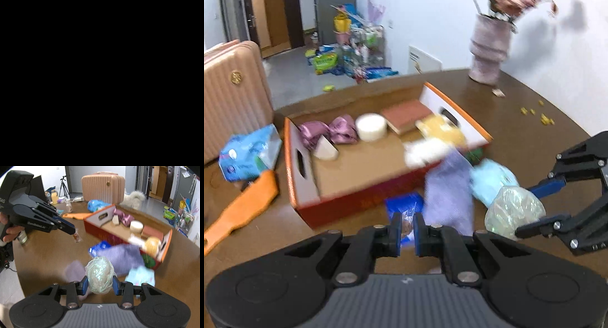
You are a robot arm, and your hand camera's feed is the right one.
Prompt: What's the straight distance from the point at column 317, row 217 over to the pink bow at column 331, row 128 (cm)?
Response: 19.4

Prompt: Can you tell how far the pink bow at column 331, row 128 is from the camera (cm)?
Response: 38.7

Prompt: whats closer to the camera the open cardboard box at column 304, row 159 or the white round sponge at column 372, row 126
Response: open cardboard box

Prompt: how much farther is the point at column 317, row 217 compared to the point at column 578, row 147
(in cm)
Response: 8.8

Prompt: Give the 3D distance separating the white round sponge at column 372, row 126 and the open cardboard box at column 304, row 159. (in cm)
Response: 14.3

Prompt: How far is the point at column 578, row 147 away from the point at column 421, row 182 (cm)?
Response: 22.3

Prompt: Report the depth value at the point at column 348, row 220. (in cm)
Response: 29.5

